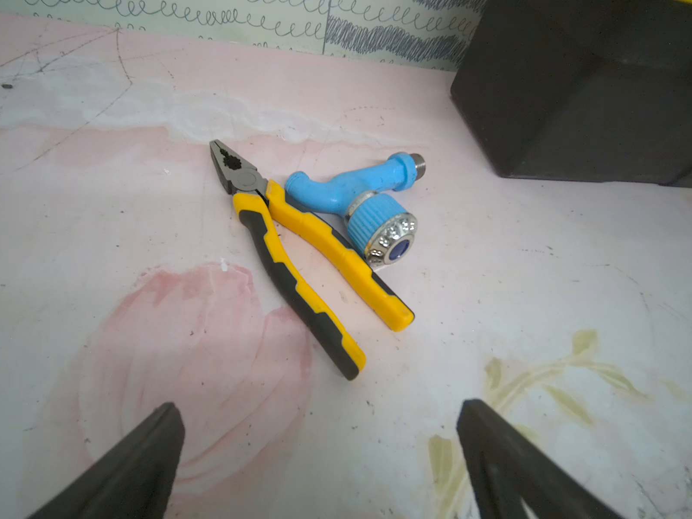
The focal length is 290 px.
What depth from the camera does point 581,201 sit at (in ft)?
0.933

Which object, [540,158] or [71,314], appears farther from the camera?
[540,158]

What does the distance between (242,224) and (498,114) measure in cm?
24.4

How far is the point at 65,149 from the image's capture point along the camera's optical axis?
0.187 meters

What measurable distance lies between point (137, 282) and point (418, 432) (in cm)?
16.4

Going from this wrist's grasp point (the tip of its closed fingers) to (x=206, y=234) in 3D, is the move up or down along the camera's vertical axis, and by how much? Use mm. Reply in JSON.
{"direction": "up", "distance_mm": 64}

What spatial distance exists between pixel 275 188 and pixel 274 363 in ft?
0.339

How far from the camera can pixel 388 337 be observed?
16.8 centimetres

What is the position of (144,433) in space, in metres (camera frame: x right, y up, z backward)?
(-0.055, -0.044, -0.076)

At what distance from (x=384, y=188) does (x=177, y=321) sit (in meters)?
0.160

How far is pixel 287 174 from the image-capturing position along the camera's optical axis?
221mm

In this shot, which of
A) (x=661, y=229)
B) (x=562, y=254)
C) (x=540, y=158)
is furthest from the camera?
(x=661, y=229)

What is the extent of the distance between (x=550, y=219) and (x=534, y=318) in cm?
10.5

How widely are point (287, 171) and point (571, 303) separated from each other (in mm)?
221

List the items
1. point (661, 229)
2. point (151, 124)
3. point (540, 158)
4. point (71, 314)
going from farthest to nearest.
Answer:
point (661, 229) > point (540, 158) > point (151, 124) > point (71, 314)

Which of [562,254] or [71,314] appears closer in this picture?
[71,314]

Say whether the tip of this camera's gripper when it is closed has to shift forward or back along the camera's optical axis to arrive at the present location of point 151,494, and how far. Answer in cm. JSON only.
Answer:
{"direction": "back", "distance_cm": 1.8}

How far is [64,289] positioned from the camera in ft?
0.462

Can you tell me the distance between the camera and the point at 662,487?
0.161m

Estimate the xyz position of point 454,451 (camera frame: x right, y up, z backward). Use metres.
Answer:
(0.051, -0.086, -0.146)

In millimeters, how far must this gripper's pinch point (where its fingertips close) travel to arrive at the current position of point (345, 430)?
51

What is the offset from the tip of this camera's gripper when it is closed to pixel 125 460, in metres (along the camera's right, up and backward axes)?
(-0.045, 0.003, 0.029)

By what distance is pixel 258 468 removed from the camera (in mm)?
123

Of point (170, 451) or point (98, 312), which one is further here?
point (98, 312)

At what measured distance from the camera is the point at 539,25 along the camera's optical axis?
0.746ft

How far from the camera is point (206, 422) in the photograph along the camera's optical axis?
12.7 cm

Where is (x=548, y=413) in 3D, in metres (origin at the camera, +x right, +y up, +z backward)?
(0.108, -0.077, -0.167)
